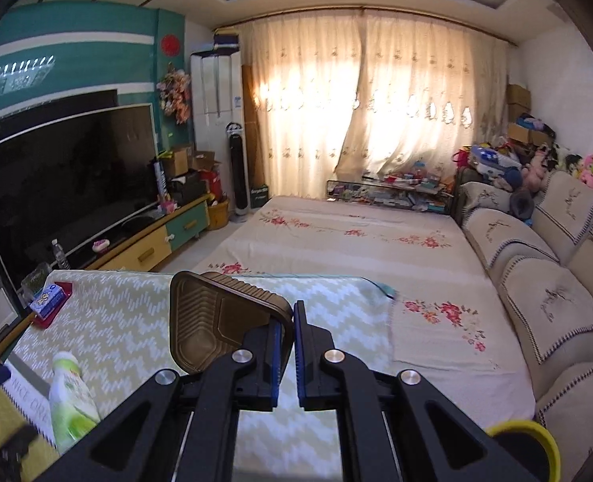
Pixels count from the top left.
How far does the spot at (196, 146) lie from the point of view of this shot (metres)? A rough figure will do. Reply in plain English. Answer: Somewhere near 2.2 m.
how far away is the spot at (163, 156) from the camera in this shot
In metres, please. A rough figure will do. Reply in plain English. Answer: Depth: 1.7 m.
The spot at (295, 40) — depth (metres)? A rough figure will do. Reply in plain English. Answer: I'd say 2.0 m.
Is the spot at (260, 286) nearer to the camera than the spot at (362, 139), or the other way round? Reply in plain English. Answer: The spot at (260, 286) is closest.
